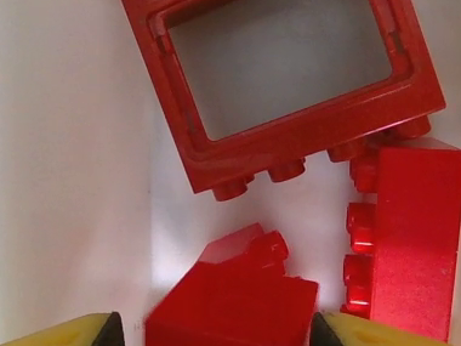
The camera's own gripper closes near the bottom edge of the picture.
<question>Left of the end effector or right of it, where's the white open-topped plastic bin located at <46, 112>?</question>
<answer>left</answer>
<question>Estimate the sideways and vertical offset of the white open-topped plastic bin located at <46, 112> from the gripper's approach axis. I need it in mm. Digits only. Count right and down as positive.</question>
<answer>-34, -39</answer>
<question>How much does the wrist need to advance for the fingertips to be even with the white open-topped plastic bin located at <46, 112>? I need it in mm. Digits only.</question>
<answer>21</answer>
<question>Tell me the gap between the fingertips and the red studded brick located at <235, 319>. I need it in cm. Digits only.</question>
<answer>0.5</answer>
